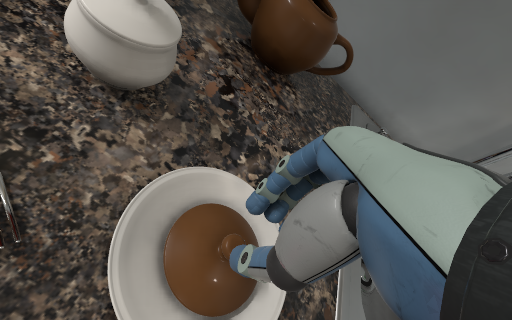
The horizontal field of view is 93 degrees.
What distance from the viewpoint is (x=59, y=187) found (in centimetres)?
17.1

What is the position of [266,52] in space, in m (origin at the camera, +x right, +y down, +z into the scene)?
(0.017, -0.171, 0.391)

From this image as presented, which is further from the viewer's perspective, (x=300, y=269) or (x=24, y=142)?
(x=24, y=142)

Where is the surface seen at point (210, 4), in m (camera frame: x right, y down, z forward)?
(-0.076, -0.259, 0.408)

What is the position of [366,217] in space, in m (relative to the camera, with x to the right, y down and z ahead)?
(0.028, 0.015, 0.063)

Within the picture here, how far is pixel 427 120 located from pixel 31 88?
2.297 ft

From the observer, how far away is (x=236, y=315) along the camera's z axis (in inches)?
7.44

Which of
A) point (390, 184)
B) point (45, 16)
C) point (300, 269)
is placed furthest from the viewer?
point (45, 16)

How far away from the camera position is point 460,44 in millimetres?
469

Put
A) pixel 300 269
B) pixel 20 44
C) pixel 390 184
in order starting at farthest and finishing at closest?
pixel 20 44 > pixel 300 269 > pixel 390 184

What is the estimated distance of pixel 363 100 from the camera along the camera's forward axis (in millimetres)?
597

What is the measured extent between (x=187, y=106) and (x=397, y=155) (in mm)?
242

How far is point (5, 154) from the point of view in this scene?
6.37 inches

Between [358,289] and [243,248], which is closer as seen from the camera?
[243,248]

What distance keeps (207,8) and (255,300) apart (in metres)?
0.417

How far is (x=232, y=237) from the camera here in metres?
0.179

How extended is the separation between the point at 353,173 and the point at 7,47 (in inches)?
10.64

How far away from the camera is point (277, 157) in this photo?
1.068 ft

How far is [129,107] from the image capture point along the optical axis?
231 mm

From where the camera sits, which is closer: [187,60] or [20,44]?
[20,44]

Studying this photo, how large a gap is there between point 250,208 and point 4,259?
0.143 metres

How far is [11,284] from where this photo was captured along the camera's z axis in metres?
0.137

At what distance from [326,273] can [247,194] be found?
16.4 centimetres
